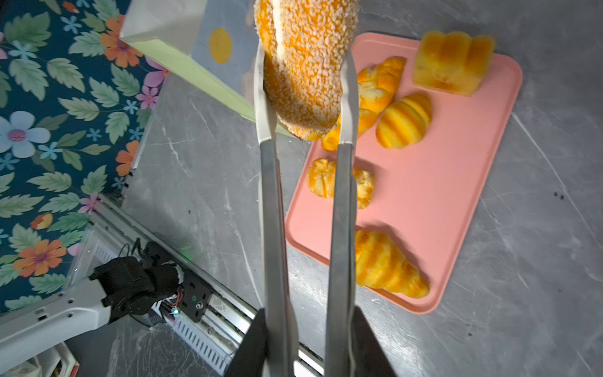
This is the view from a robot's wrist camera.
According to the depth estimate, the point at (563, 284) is 0.316 meters from the camera.
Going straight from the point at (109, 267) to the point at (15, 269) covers 0.360 meters.
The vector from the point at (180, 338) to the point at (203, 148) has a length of 0.373 meters.
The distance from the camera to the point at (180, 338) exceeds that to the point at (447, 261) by 0.156 meters.
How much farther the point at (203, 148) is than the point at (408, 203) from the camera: 0.160 meters.
